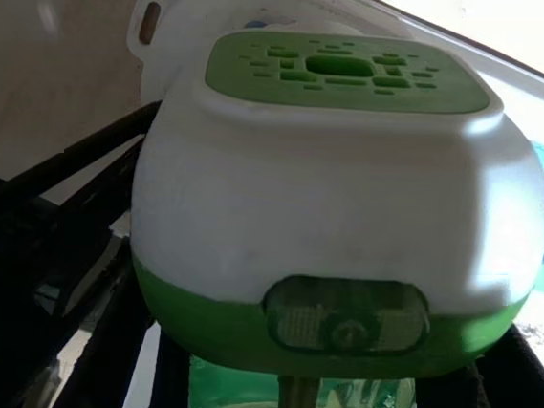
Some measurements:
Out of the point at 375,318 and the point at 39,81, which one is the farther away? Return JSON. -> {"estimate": "point at 39,81"}
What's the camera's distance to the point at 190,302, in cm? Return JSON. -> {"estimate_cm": 7.5}
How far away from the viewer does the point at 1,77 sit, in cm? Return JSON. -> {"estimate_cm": 17.4}
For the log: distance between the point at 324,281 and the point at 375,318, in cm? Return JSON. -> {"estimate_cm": 0.7}
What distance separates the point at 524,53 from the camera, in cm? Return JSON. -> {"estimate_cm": 16.0}
